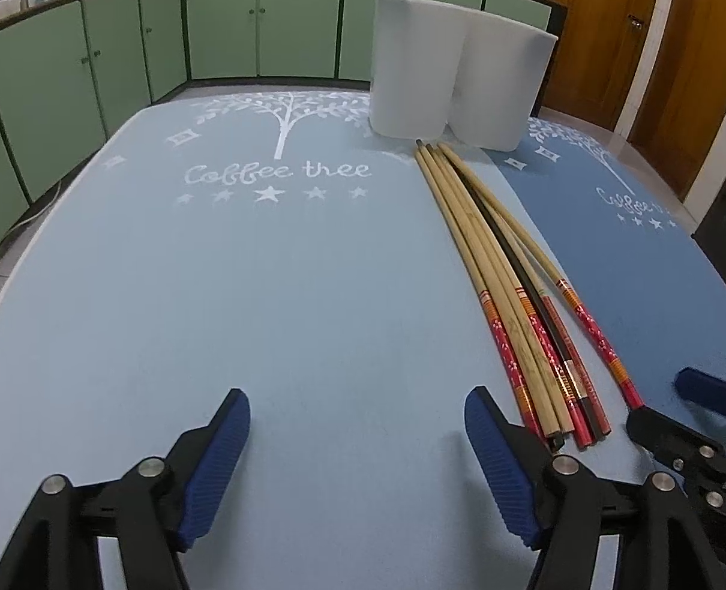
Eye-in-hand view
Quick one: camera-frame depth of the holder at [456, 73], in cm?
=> 25.3 cm.
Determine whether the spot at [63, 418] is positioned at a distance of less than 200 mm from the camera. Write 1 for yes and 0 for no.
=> 1
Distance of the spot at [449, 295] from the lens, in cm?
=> 18.0 cm.
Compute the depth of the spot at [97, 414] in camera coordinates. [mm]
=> 118 mm.
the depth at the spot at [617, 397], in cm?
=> 14.6 cm.
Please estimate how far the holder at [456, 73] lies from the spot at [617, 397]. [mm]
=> 258 mm.
